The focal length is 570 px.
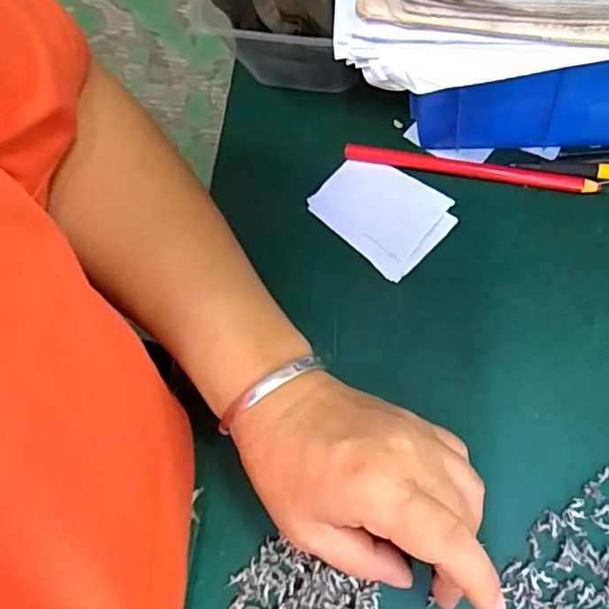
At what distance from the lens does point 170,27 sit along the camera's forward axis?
1531 millimetres

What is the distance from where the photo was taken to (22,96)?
0.229 m

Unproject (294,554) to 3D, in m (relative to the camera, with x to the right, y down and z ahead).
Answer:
(-0.002, 0.121, 0.279)

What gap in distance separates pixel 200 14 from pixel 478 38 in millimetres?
172

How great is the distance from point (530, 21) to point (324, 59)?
6.05 inches

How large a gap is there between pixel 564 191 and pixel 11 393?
0.294 m

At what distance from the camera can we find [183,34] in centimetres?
149.2

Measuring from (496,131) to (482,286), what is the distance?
102 millimetres

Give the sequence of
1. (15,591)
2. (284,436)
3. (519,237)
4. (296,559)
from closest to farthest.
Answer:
1. (15,591)
2. (284,436)
3. (296,559)
4. (519,237)

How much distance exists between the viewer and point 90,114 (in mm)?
276

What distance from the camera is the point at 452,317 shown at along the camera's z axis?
0.311 metres

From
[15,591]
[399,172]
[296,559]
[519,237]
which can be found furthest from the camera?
[399,172]

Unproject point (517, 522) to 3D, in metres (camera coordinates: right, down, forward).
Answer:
(0.106, 0.108, 0.263)

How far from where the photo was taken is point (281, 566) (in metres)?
0.279

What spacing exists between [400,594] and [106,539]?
0.447 ft

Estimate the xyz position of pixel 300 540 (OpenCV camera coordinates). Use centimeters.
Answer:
(0.1, 10.0, 24.3)

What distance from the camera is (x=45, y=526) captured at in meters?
0.190

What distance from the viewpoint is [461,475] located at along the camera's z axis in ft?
0.791

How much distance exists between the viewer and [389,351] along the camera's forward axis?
310 mm

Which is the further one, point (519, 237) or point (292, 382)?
point (519, 237)

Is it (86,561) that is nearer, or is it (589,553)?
(86,561)

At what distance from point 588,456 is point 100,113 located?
0.935 feet

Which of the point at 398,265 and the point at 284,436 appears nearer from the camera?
the point at 284,436
